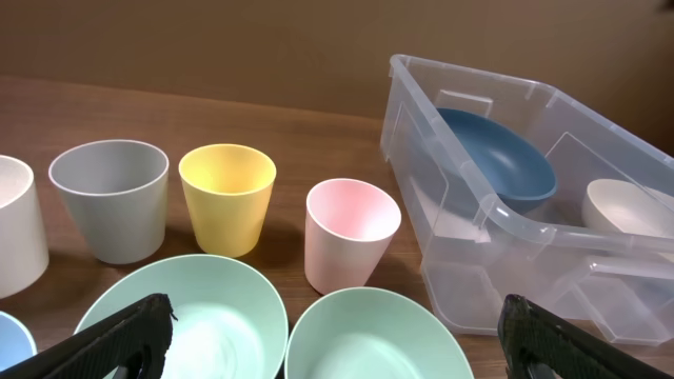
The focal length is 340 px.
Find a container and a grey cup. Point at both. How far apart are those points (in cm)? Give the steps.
Container: at (593, 274), depth ≈ 24.3 cm
Grey cup: at (108, 174), depth ≈ 28.7 cm
Offset in the image plane ≈ 38.4 cm
Depth offset = 28.7 - 24.3 = 4.4 cm
Distance = √(offset in the image plane² + depth offset²) = √(38.4² + 4.4²) = 38.7 cm
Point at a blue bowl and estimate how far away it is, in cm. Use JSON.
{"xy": [516, 167], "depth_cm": 46.6}
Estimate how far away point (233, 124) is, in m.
0.51
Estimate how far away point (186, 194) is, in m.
0.27
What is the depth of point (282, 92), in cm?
58.3
